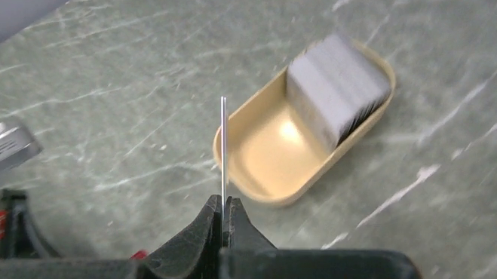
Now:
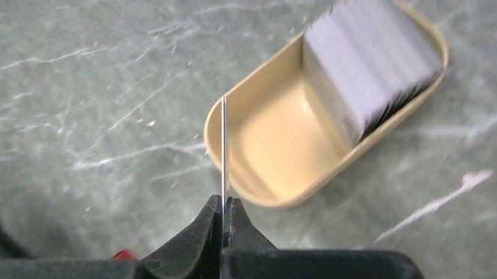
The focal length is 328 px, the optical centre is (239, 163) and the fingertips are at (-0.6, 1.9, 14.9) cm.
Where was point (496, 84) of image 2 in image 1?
[433, 100]
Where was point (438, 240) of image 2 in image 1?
[404, 222]
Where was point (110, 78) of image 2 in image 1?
[124, 112]
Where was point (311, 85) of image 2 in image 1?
[294, 108]
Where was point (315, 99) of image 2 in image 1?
[298, 119]
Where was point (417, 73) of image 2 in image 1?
[373, 93]
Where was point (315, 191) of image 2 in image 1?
[305, 191]
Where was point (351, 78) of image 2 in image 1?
[325, 100]
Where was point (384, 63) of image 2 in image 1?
[349, 88]
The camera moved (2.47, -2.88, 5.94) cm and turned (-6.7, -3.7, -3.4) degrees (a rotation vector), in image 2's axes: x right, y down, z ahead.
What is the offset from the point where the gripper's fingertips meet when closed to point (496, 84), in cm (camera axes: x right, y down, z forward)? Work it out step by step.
Match in image 1: (433, 100)
Lens distortion: small
Without the rotation = (433, 100) rotated by (6.7, 3.7, 3.4) degrees = (474, 69)
Parallax in x = 474 - 496 = -22 px
Pixels from centre = 474 - 239 = 235 px
Depth = (focal length · move right - pixels from centre · move ahead) / parallax = (328 · 2.47 - 235 · 5.94) / (-22) = (810.16 - 1395.9) / (-22) = -585.74 / (-22) = 26.6 cm
Right of the camera ≈ 21.1 cm
Down from the camera ≈ -6.6 cm
From the fingertips = (right, down, depth) - fingertips = (21.1, -6.6, 26.6) - (-0.6, 1.9, 14.9) = (21.7, -8.5, 11.7) cm
Would closing now pinch that exact spot? no
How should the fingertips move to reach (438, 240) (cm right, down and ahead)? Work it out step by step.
Match in image 1: (404, 222)
Lens distortion: small
Without the rotation = (404, 222) rotated by (6.7, 3.7, 3.4) degrees = (426, 195)
Parallax in y = 195 - 240 = -45 px
Pixels from centre = 195 - 163 = 32 px
Depth = (focal length · move down - pixels from centre · move ahead) / parallax = (328 · (-2.88) - 32 · 5.94) / (-45) = (-944.64 - 190.08) / (-45) = -1134.72 / (-45) = 25.2 cm
Right of the camera ≈ 15.4 cm
Down from the camera ≈ 6.0 cm
From the fingertips = (right, down, depth) - fingertips = (15.4, 6.0, 25.2) - (-0.6, 1.9, 14.9) = (16.0, 4.1, 10.3) cm
Would closing now pinch that exact spot? no
